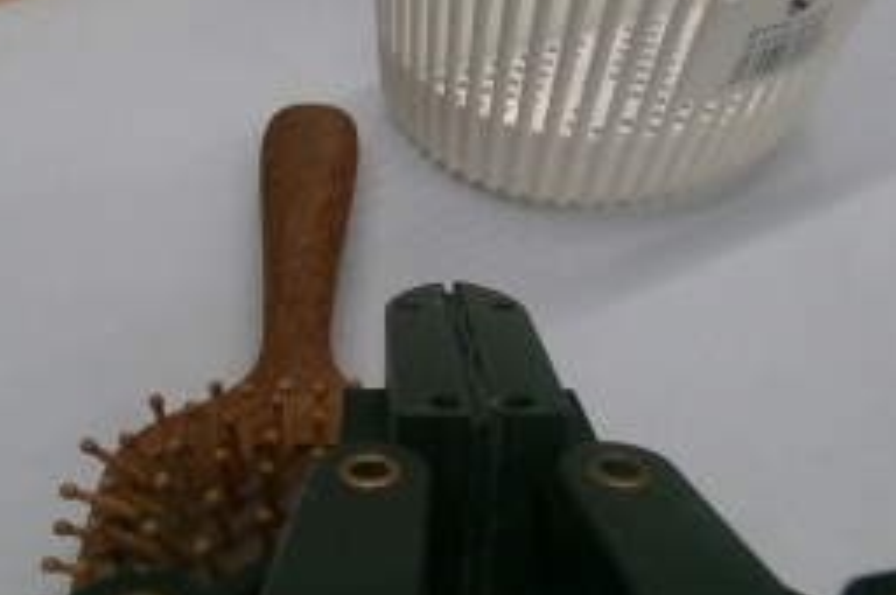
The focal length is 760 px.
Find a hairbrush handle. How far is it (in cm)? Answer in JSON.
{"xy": [313, 138], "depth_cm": 23.2}
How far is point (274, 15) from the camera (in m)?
0.31
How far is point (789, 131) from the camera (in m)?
0.25
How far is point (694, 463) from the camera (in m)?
0.18
